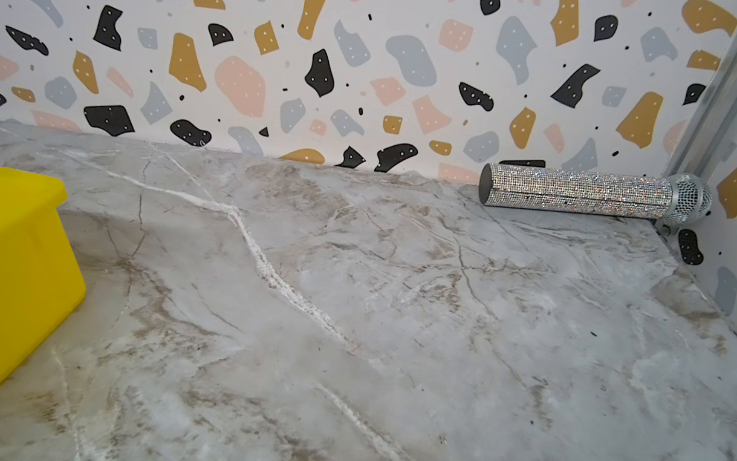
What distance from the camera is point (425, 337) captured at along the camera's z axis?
0.866 feet

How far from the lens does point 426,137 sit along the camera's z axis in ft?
1.563

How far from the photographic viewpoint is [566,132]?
455 millimetres

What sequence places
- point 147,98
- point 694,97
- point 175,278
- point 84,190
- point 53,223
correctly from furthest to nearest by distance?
1. point 147,98
2. point 694,97
3. point 84,190
4. point 175,278
5. point 53,223

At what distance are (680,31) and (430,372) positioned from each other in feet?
1.304

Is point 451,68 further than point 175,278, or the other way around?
point 451,68

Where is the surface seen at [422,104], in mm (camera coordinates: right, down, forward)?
(59, -126, 460)

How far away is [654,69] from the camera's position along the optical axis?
41.7 cm

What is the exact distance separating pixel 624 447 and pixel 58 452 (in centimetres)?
28.8

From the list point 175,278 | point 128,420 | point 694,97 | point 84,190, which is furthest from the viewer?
point 694,97

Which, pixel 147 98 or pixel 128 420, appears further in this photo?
pixel 147 98

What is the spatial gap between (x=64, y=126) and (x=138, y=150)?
0.144 meters

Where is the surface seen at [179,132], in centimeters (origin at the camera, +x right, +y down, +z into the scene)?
(-22.7, -10.8, 50.4)

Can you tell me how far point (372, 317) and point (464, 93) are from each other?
0.278 m

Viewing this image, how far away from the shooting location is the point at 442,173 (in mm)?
492

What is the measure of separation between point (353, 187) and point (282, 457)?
273 millimetres

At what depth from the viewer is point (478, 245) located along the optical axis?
0.357 metres

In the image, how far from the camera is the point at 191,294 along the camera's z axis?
10.97 inches

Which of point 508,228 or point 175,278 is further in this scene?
point 508,228

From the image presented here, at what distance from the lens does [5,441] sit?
0.188m

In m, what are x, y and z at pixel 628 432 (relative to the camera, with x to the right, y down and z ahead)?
(0.147, 0.107, 0.218)

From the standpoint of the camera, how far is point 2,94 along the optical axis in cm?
50.1

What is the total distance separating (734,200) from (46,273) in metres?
0.567
